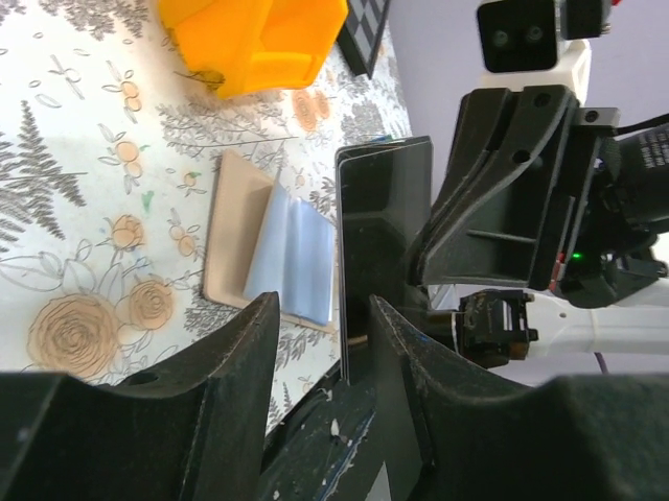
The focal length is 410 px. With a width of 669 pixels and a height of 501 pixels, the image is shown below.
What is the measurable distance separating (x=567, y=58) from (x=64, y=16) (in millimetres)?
260

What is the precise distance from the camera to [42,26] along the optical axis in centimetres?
18.7

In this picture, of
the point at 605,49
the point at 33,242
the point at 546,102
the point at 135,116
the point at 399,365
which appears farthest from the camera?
the point at 605,49

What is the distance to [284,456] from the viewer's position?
0.299m

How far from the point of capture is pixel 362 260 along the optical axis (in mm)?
141

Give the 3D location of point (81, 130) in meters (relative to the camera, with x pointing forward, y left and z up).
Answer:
(0.196, 0.119, 0.060)

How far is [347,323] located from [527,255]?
11.8cm

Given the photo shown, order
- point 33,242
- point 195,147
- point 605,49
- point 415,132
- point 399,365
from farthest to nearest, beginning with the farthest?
point 415,132
point 605,49
point 195,147
point 33,242
point 399,365

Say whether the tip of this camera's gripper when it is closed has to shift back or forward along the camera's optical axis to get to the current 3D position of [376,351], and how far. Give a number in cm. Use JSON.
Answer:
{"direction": "back", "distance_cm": 3.2}

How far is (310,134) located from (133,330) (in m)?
0.261

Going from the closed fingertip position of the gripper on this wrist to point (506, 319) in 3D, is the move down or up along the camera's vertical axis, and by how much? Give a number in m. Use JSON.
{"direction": "down", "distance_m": 0.057}

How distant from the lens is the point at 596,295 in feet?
0.996

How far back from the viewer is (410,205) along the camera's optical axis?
0.512 ft

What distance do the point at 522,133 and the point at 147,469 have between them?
208 mm

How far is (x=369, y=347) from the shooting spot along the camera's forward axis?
5.36 inches

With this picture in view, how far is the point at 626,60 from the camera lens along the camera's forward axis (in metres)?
0.587

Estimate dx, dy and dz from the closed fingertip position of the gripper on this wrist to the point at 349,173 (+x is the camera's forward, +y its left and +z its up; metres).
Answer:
(-0.021, -0.009, 0.043)

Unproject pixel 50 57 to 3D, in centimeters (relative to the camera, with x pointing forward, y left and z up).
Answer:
(18.8, 12.9, 9.1)

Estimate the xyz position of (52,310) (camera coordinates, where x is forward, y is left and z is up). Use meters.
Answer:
(0.174, 0.118, -0.024)

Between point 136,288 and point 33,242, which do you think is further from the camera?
point 136,288

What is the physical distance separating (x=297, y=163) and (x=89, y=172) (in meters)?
0.197

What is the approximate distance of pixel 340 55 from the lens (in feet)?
1.595

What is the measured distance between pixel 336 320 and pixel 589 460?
35.8 centimetres

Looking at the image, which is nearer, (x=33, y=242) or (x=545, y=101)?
(x=33, y=242)

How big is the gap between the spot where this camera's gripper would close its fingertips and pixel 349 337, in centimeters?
1.6

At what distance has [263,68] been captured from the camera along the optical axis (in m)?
0.265

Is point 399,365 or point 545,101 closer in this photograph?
point 399,365
